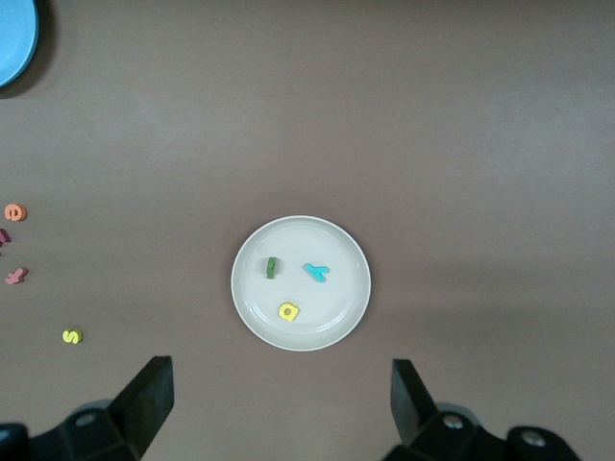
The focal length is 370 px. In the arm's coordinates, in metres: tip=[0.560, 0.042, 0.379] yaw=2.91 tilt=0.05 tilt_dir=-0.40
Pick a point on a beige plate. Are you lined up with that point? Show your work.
Beige plate: pixel (338, 305)
Going straight down, the gripper lands at: (312, 245)
Error right in the image ≈ 0.037 m
Error up in the image ≈ -0.092 m
Image right, in the arm's axes = (cos(yaw), sin(yaw)) = (cos(2.91), sin(2.91)) = (-0.973, 0.230)
Image up, in the arm's axes = (-sin(yaw), cos(yaw)) = (-0.230, -0.973)
Move = error right × image right + error up × image up = 0.037 × (-0.973, 0.230) + (-0.092) × (-0.230, -0.973) = (-0.015, 0.098) m
Target = tip + move = (0.560, 0.042) + (-0.015, 0.098) = (0.545, 0.140) m
Distance to move = √((-0.015)² + 0.098²) = 0.099 m
Lined up (within 0.02 m)? 0.099 ≥ 0.02, so no
